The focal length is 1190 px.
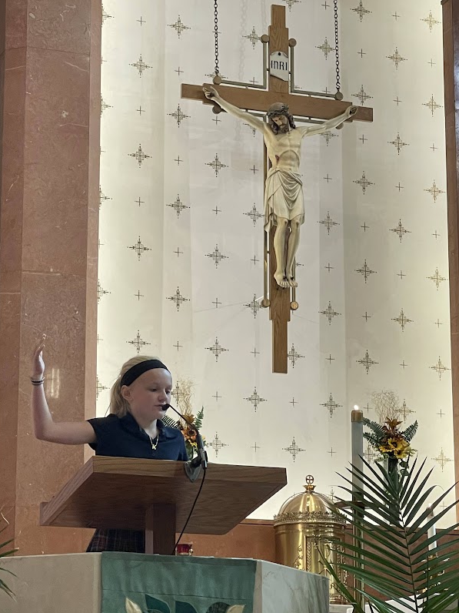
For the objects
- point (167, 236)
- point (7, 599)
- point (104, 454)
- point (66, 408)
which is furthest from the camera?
point (167, 236)

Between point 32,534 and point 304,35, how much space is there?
4.31 metres

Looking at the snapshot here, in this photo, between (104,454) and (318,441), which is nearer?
(104,454)

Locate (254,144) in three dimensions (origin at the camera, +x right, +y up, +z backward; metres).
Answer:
(0.18, 1.16, -8.54)

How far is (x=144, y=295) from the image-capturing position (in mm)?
8034

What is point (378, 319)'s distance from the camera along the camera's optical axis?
8.57 meters

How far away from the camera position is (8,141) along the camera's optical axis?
7.15 metres

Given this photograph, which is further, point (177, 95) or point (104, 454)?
point (177, 95)

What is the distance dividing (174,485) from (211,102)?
17.5 feet

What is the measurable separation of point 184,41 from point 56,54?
1457 mm

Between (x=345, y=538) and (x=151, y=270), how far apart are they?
2.28 metres

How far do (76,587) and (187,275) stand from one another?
5410 millimetres

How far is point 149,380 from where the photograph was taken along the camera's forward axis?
363cm

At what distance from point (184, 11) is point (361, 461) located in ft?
19.7

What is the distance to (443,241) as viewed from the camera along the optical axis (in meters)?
8.82

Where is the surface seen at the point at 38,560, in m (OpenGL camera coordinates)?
(-0.47, -0.63, -2.93)

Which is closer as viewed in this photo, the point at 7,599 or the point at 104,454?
the point at 7,599

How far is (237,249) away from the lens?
833cm

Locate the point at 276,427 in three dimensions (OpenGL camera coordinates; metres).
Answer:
(0.32, -0.83, -8.14)

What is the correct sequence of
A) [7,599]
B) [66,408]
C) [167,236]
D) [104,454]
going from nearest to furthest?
1. [7,599]
2. [104,454]
3. [66,408]
4. [167,236]

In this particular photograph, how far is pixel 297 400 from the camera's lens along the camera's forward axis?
8253mm

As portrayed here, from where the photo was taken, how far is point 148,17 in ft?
27.9

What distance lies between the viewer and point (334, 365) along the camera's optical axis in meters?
8.41
